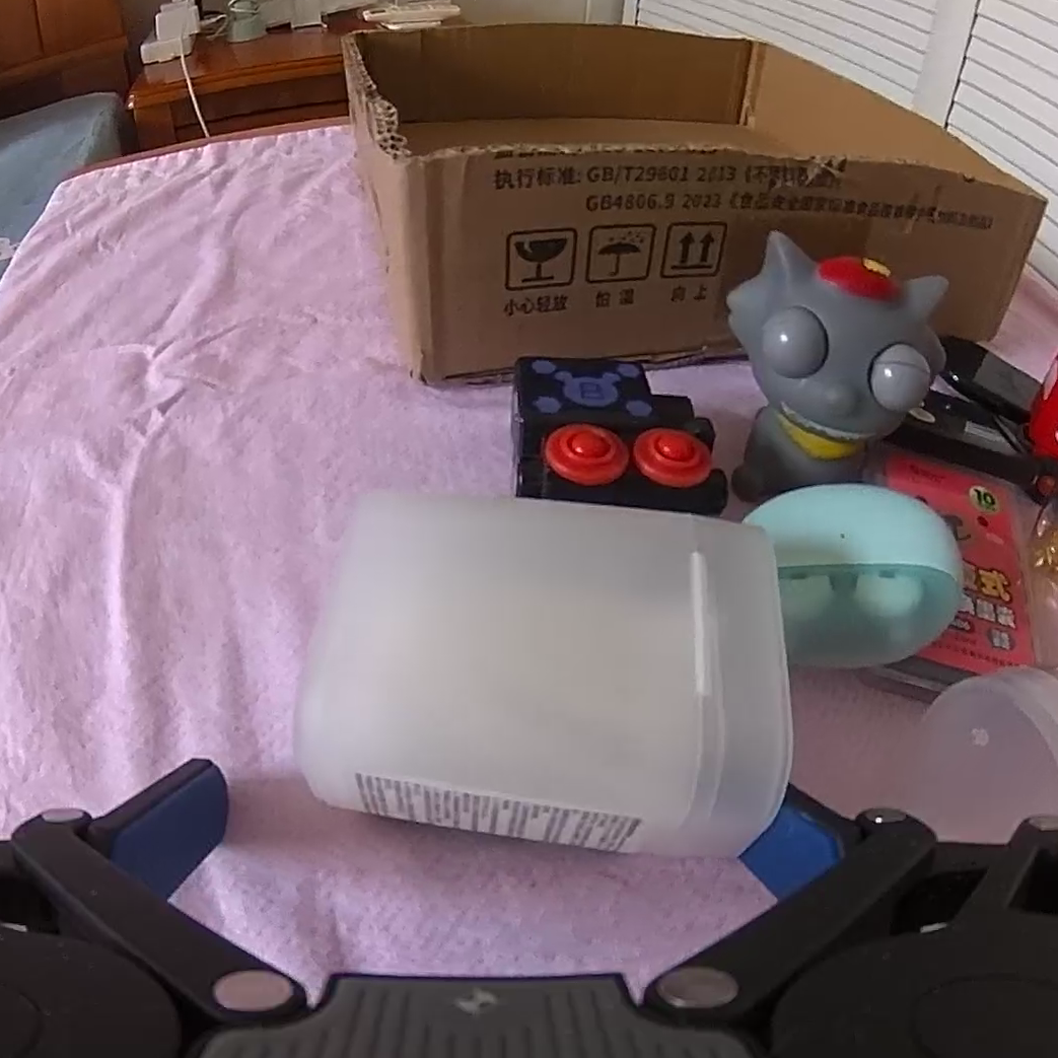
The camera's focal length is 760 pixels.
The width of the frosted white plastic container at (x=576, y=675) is 8.2 centimeters.
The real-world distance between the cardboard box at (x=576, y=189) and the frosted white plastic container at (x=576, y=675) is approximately 13.2 centimeters.
